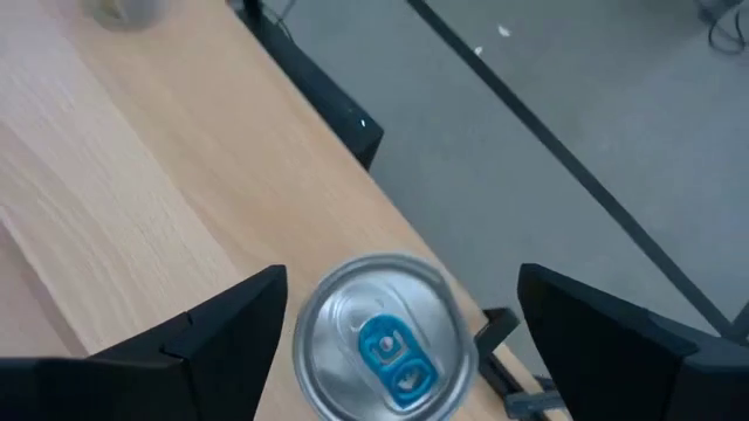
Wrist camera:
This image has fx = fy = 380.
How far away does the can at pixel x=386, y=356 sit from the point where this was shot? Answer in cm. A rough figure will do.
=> 11 cm
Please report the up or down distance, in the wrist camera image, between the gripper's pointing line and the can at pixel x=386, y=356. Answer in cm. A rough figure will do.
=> Down by 2 cm
